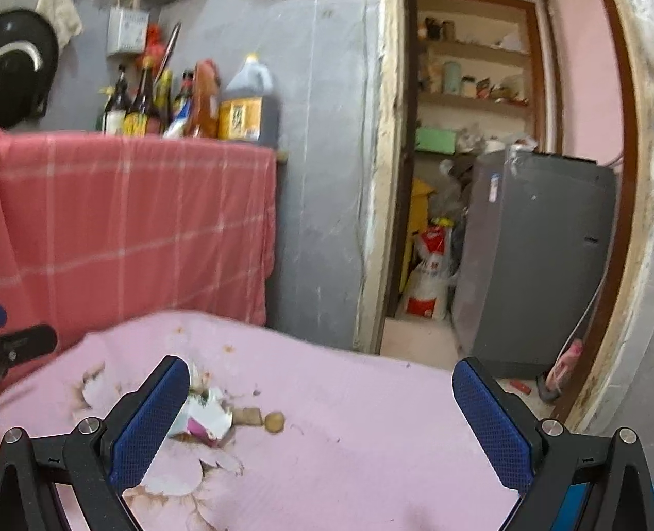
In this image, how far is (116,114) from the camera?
59.9 centimetres

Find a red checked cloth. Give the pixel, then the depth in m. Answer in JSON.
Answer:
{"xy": [114, 222], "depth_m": 0.314}

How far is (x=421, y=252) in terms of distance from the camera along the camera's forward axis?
62.16 inches

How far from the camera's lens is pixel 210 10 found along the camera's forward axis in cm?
66.9

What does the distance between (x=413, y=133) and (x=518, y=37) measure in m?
1.150

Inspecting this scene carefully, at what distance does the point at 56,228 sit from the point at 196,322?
0.206 meters

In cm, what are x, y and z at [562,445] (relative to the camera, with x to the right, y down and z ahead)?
(6.0, 4.5, 5.4)

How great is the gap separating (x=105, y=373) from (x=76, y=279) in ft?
0.407

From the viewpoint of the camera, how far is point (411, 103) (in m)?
1.357

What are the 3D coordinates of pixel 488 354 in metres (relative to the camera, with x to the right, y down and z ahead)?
(0.611, 0.332, 1.054)

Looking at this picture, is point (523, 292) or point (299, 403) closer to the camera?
point (299, 403)

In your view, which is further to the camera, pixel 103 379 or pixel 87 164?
pixel 87 164

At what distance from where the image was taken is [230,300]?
593 mm

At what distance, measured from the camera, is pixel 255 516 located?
0.458 ft

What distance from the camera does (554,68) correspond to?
1.220 m

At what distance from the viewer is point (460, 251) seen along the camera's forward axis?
1520 millimetres

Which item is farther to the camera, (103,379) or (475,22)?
(475,22)

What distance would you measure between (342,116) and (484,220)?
0.740 m
